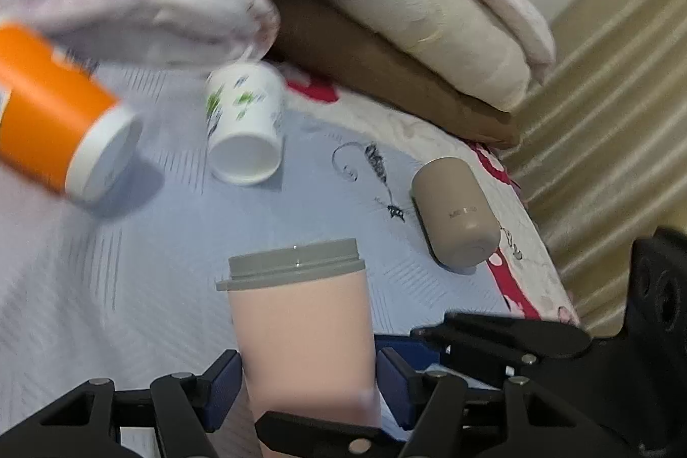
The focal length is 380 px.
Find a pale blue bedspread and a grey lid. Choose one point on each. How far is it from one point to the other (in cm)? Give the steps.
Pale blue bedspread: pixel (24, 286), depth ≈ 15.0 cm
Grey lid: pixel (296, 265), depth ≈ 13.9 cm
Difference across the image ≈ 13.8 cm
Depth difference = 15.0 − 13.9 = 1.1 cm
Distance = √(difference across the image² + depth difference²) = √(13.8² + 1.1²) = 13.8 cm
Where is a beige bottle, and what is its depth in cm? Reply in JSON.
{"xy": [453, 210], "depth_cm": 34.9}
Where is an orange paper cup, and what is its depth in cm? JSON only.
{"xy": [34, 109], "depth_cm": 14.5}
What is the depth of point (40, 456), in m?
0.052
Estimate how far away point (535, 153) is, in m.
1.056
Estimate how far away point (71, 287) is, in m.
0.168
